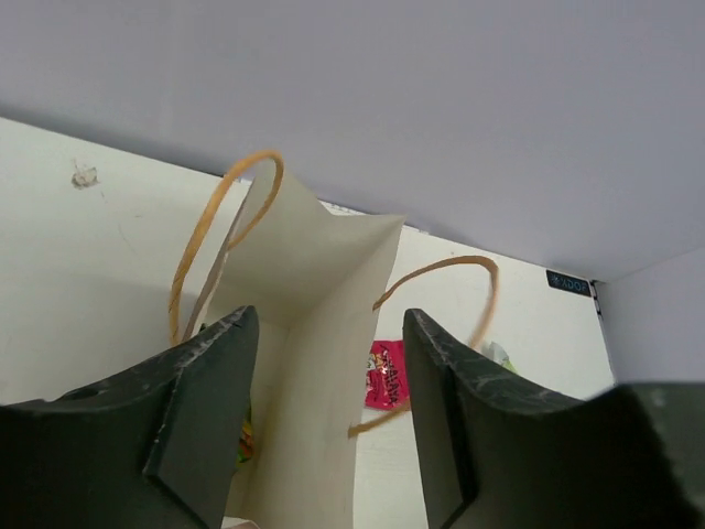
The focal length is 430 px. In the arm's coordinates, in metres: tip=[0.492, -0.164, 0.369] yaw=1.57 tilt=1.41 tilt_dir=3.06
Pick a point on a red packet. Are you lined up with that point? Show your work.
Red packet: pixel (388, 386)
Going straight down, the gripper lands at: (181, 438)
Error right in the image ≈ 0.230 m
Error up in the image ≈ 0.074 m
Image right, in the arm's axes = (cos(yaw), sin(yaw)) = (cos(1.57), sin(1.57)) = (0.001, 1.000)
Image up, in the arm's axes = (-sin(yaw), cos(yaw)) = (-1.000, 0.001)
Move = error right × image right + error up × image up = 0.230 × (0.001, 1.000) + 0.074 × (-1.000, 0.001) = (-0.074, 0.230) m
Target = tip + move = (0.492, -0.164) + (-0.074, 0.230) = (0.418, 0.066) m
Length of the move = √((-0.074)² + 0.230²) = 0.242 m
Lined up (within 0.02 m)? 0.242 ≥ 0.02, so no
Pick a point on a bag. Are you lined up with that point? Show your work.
Bag: pixel (312, 267)
Going straight down, the gripper lands at: (181, 438)
Error right in the image ≈ 0.058 m
Error up in the image ≈ 0.117 m
Image right, in the arm's axes = (cos(yaw), sin(yaw)) = (cos(1.57), sin(1.57)) = (0.001, 1.000)
Image up, in the arm's axes = (-sin(yaw), cos(yaw)) = (-1.000, 0.001)
Move = error right × image right + error up × image up = 0.058 × (0.001, 1.000) + 0.117 × (-1.000, 0.001) = (-0.117, 0.058) m
Target = tip + move = (0.492, -0.164) + (-0.117, 0.058) = (0.375, -0.106) m
Length of the move = √((-0.117)² + 0.058²) = 0.131 m
Lined up (within 0.02 m)? 0.131 ≥ 0.02, so no
